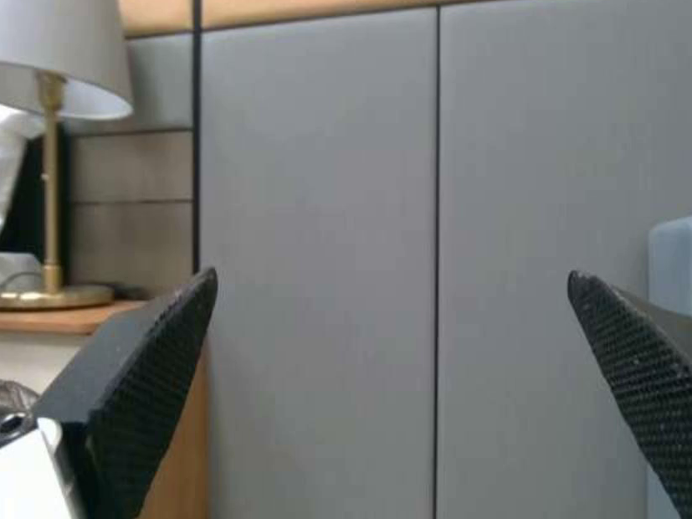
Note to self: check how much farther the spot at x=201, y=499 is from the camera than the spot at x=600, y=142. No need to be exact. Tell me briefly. 9 inches more distance.
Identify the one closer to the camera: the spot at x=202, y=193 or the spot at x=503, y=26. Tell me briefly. the spot at x=503, y=26
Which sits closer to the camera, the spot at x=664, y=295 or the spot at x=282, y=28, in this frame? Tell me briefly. Going with the spot at x=664, y=295.
